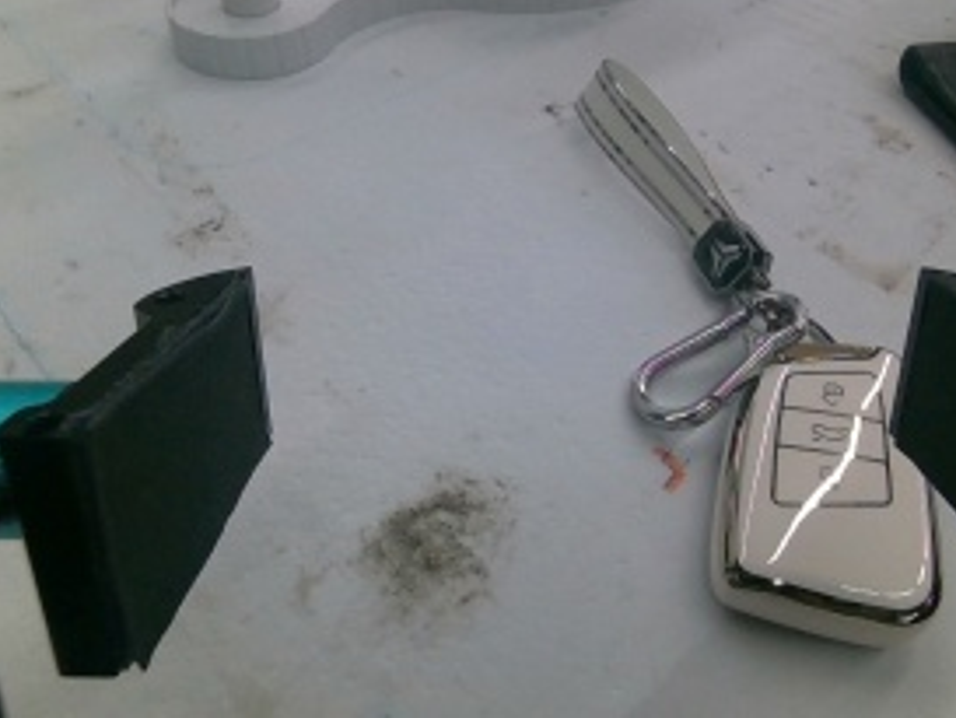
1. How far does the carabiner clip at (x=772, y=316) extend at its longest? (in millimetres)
47mm
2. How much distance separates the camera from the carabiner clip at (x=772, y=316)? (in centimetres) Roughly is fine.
18cm
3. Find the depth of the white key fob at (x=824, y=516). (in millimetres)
147mm
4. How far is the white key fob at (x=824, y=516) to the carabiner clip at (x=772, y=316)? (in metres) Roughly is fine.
0.05m
